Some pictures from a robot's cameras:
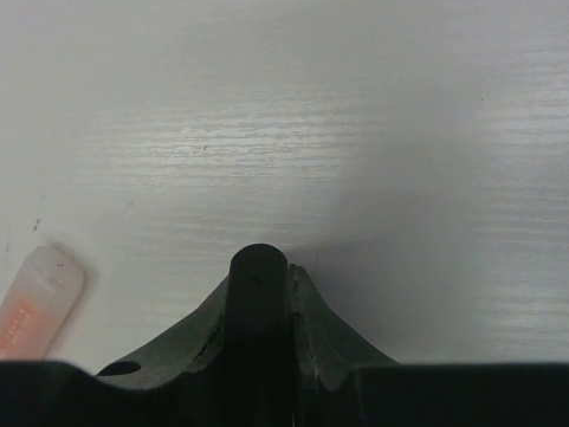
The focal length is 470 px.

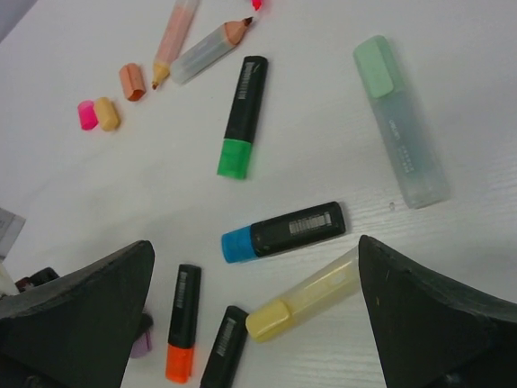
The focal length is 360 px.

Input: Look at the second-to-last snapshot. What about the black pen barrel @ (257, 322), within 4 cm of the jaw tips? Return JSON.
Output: {"estimate": false}
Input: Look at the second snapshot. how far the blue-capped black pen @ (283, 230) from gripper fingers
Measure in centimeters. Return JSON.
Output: {"estimate_cm": 12}
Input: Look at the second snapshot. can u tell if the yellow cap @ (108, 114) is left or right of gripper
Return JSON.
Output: {"estimate": "left"}
